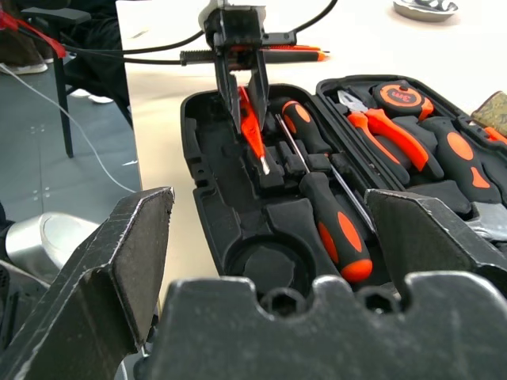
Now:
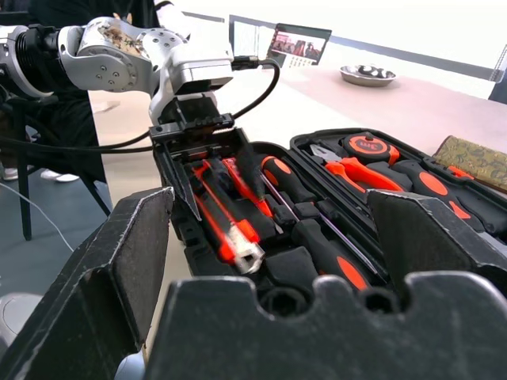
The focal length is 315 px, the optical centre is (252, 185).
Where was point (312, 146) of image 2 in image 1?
[340, 92]
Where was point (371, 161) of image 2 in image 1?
[399, 114]
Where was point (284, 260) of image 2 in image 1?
[286, 210]
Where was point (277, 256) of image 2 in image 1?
[280, 205]
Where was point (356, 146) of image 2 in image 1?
[386, 97]
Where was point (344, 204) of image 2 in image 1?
[357, 160]
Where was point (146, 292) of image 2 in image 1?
on the gripper
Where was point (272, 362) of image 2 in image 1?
on the gripper
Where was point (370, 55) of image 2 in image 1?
out of view
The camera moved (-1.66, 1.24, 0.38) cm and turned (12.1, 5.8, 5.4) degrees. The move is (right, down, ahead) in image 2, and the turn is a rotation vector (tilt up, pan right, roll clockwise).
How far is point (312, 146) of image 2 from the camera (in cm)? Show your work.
Same point in image 1: (340, 92)
Lens distortion: small
With the camera's turn undone = (340, 92) rotated by (-12.1, -5.8, -5.4) degrees = (298, 156)
Disparity in x = 298 − 312 = -14 px
Pixels from centre = 298 − 252 = 46 px
Depth = (focal length × move right − pixels from centre × move ahead) / disparity = (315 × (-1.66) − 46 × 0.38) / (-14) = (-522.9 − 17.48) / (-14) = -540.38 / (-14) = 38.6 cm
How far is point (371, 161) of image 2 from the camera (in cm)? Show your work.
Same point in image 1: (399, 114)
Lens distortion: small
With the camera's turn undone = (399, 114) rotated by (-12.1, -5.8, -5.4) degrees = (355, 172)
Disparity in x = 355 − 371 = -16 px
Pixels from centre = 355 − 252 = 103 px
Depth = (focal length × move right − pixels from centre × move ahead) / disparity = (315 × (-1.66) − 103 × 0.38) / (-16) = (-522.9 − 39.14) / (-16) = -562.04 / (-16) = 35.1 cm
